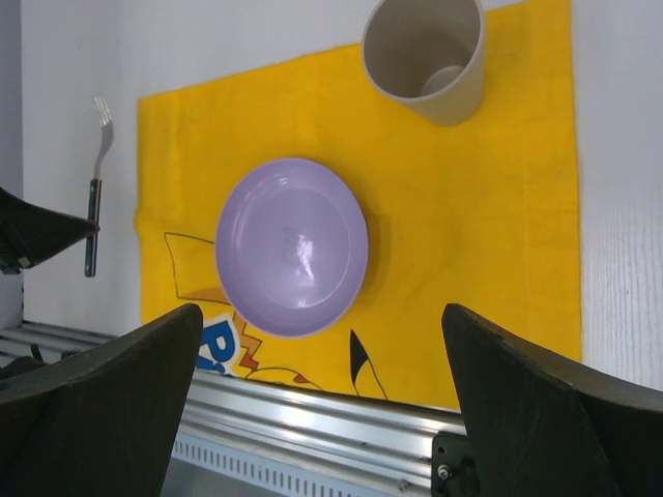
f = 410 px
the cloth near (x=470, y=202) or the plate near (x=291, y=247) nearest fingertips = cloth
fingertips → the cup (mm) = 300
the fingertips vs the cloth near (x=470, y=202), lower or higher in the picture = lower
